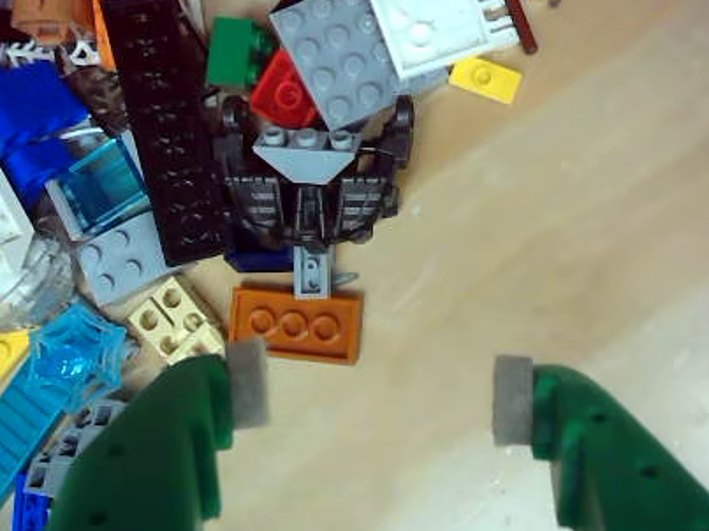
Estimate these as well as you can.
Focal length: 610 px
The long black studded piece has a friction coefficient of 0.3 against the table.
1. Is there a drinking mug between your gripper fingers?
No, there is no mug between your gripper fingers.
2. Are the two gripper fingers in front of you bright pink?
No, they're green with grey tips.
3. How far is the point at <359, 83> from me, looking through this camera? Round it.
about 19 centimetres
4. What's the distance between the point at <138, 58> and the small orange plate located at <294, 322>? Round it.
about 10 centimetres
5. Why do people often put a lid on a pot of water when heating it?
A lid keeps the heat in, so the water boils faster.
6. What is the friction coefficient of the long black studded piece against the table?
0.3
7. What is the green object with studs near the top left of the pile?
A toy building brick
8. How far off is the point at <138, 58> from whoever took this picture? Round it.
about 19 centimetres
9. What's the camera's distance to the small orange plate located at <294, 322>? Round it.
about 20 centimetres
